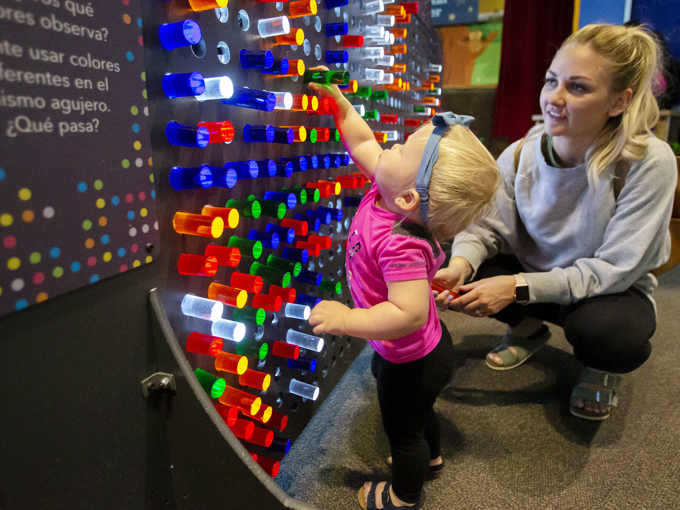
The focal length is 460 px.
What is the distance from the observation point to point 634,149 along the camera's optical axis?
1.04 metres

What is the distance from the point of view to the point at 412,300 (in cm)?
69

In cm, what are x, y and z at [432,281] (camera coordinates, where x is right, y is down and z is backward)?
(20, 6, -102)

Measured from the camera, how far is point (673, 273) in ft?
8.06

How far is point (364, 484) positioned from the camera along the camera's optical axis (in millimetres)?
951

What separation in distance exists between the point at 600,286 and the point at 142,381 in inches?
38.8

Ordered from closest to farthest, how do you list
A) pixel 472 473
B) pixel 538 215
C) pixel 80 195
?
1. pixel 80 195
2. pixel 472 473
3. pixel 538 215

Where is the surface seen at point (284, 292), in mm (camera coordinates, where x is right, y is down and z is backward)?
(-105, 70, -869)

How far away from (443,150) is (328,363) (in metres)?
0.70

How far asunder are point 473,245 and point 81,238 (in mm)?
989

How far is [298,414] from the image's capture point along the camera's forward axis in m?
1.04

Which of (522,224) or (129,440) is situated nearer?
(129,440)

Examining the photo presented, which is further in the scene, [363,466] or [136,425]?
[363,466]

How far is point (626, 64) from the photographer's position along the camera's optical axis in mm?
1008

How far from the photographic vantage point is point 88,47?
1.55 feet

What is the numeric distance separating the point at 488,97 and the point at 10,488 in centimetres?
433

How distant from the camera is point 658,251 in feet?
3.61

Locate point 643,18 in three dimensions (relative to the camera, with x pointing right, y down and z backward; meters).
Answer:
(2.45, -1.91, -3.75)

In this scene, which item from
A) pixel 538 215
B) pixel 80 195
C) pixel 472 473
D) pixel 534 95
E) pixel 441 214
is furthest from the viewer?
pixel 534 95

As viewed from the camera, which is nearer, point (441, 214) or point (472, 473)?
point (441, 214)

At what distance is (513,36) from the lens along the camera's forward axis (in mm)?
3843

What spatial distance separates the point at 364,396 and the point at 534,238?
2.06 feet

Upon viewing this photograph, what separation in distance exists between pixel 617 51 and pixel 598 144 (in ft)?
0.66
